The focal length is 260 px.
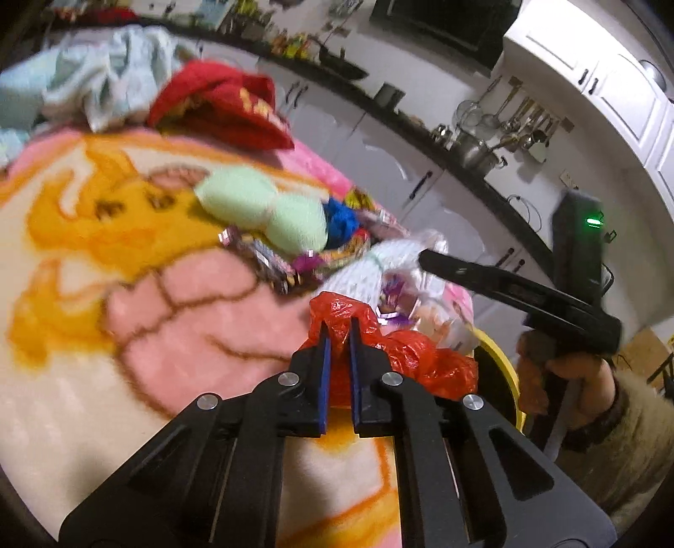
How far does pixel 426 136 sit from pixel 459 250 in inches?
16.67

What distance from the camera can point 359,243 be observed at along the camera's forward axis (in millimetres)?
266

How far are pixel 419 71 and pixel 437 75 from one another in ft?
0.371

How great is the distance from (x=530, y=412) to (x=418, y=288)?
6.25 inches

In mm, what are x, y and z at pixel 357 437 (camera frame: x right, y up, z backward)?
(13, -113, -147)

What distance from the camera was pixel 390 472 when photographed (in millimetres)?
135

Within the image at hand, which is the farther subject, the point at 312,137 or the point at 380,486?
the point at 312,137

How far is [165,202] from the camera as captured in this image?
7.58 inches

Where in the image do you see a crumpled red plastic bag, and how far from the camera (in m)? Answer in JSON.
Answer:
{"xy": [415, 358], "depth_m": 0.127}

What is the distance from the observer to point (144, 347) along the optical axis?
11.1cm

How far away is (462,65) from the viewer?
3.348ft

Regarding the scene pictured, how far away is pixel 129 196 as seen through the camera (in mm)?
169

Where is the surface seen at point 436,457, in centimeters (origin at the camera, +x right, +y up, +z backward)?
(2.2, -4.3, -4.4)

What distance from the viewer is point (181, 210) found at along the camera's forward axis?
0.654ft

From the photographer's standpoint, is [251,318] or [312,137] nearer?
[251,318]

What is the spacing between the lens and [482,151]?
37.28 inches

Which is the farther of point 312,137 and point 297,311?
point 312,137

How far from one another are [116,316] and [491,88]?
1.661 meters
